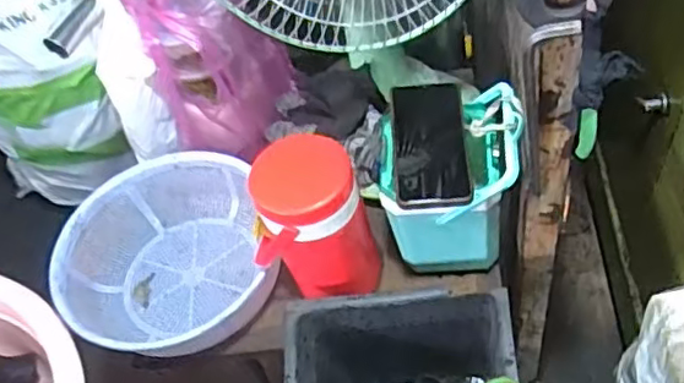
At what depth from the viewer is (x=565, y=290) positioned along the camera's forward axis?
1.274 metres

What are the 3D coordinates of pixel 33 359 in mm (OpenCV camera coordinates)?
(-337, 188, 830)

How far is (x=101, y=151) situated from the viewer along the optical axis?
1.370 metres

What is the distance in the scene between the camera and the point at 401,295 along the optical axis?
2.520 feet

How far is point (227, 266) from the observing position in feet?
3.030

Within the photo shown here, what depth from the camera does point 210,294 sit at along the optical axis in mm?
901

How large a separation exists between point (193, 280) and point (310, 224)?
0.263 m

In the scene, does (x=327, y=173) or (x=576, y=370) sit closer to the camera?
(x=327, y=173)

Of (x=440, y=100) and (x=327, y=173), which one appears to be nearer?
(x=327, y=173)

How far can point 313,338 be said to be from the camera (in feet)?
2.611

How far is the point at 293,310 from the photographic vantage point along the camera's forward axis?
774 mm

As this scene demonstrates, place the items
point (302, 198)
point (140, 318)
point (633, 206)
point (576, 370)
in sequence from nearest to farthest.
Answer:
point (302, 198), point (140, 318), point (633, 206), point (576, 370)

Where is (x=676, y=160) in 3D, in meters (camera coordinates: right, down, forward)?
(0.435, -0.041, 0.873)

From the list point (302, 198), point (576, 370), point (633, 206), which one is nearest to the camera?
point (302, 198)

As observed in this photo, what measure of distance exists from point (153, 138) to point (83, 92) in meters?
0.312

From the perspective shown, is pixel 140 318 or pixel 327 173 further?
pixel 140 318

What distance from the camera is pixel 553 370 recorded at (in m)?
1.218

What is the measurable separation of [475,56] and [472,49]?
1.1 centimetres

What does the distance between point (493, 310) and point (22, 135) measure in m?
0.923

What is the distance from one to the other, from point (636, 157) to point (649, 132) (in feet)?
0.220

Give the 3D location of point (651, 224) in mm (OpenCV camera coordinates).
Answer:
(464, 48, 1006)

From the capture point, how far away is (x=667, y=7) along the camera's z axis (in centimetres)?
88.1

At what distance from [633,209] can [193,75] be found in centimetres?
68.8
